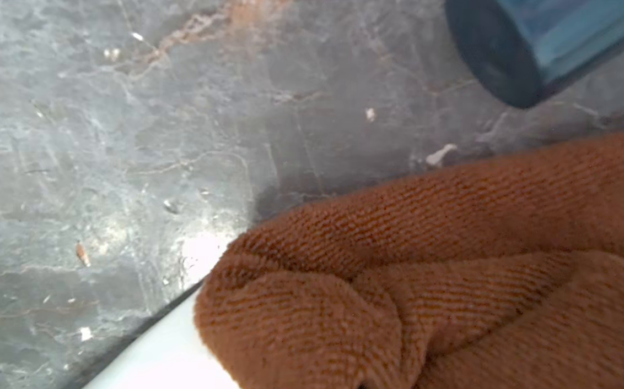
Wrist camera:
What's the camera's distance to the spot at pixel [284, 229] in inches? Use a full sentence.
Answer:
The spot at pixel [284, 229] is at a depth of 3.5 inches.
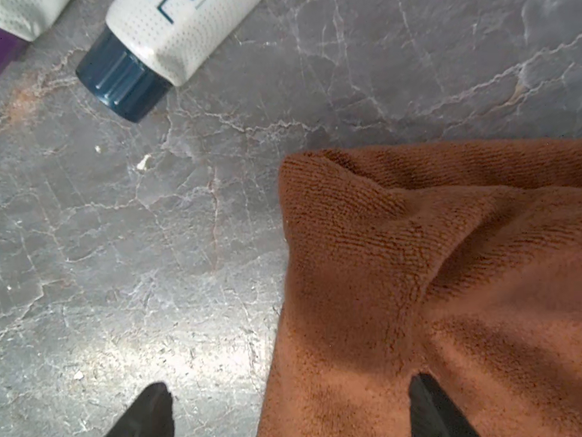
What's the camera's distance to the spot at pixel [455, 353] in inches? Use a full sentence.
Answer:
The spot at pixel [455, 353] is at a depth of 5.2 inches.
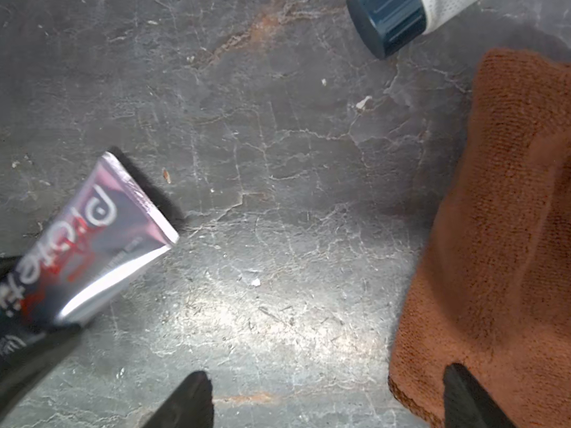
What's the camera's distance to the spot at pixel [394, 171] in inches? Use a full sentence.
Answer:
The spot at pixel [394, 171] is at a depth of 6.1 inches.
